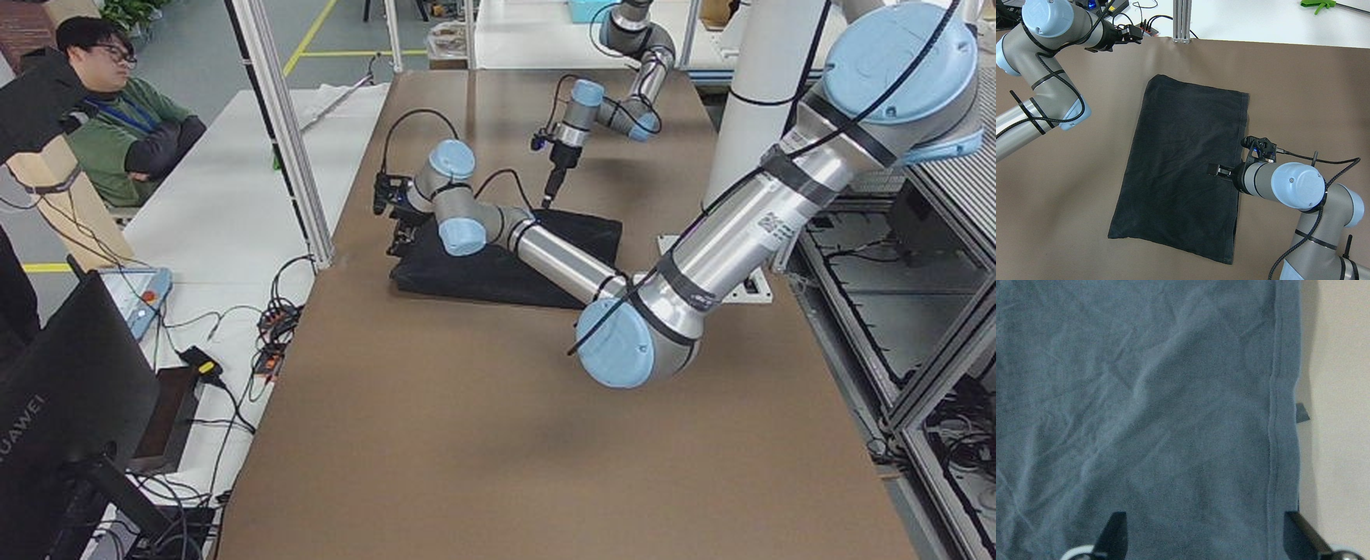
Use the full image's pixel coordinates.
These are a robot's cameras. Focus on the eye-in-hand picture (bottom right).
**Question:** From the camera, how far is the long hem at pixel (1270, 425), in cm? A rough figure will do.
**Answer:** 23cm

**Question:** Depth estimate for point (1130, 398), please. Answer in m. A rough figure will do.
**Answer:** 0.26m

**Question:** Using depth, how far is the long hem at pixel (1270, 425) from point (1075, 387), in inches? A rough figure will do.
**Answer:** 8in

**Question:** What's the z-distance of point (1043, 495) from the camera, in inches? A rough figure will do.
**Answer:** 10in

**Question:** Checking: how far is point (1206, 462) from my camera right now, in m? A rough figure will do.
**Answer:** 0.24m

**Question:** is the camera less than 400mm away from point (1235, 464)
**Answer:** Yes

